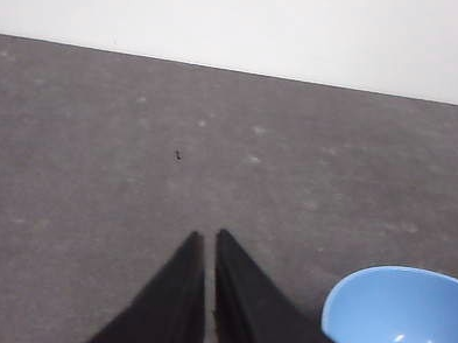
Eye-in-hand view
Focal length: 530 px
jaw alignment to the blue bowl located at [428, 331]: 12cm to the right and 15cm down
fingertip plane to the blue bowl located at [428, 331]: 14cm
